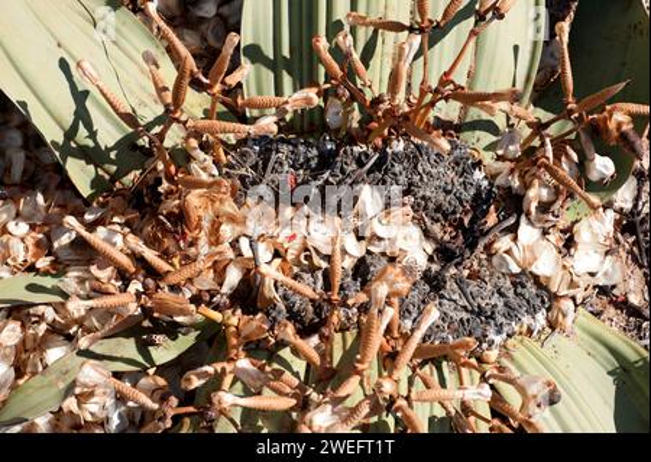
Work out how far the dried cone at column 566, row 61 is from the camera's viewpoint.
approx. 117 centimeters
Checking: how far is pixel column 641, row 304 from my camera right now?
approx. 134 centimeters
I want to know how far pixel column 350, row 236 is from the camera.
approx. 121 centimeters
